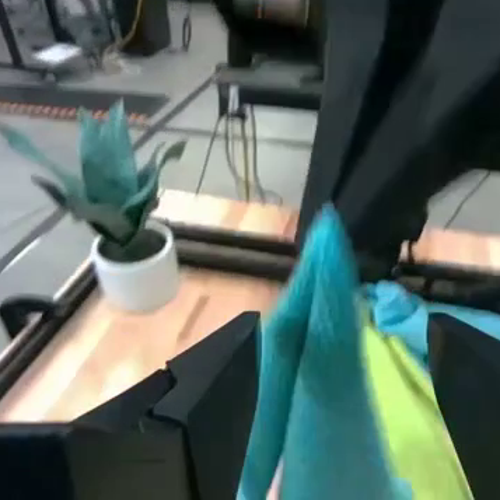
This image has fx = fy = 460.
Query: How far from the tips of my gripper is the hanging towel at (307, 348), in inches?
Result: I'd put it at 0.4 inches.
